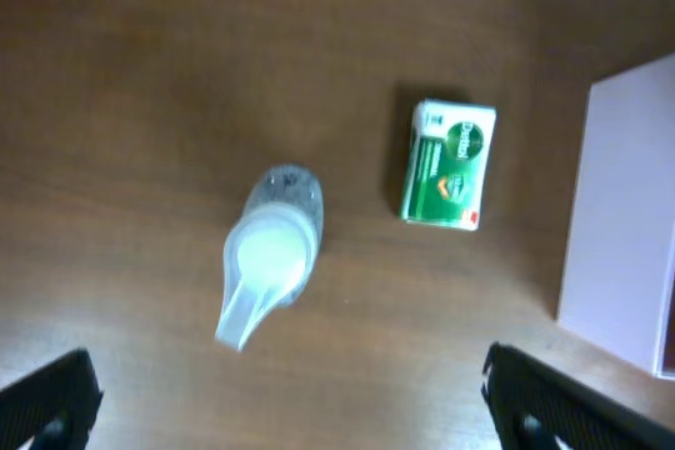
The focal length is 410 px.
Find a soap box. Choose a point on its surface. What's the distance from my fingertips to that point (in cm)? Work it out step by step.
Where the fingertips would meet: pixel (292, 369), depth ≈ 9.5 cm
Soap box: pixel (451, 125), depth ≈ 29.0 cm
Ahead = object depth − fingertip depth = 29.0 − 9.5 = 19.5 cm
Right of the fingertips ≈ 11.3 cm
Down from the fingertips ≈ -10.6 cm
Total distance = √(ahead² + right² + down²) = √(19.5² + 11.3² + (-10.6)²) = 24.9 cm
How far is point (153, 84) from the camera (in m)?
0.33
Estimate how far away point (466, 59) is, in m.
0.31
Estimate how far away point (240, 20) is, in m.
0.32
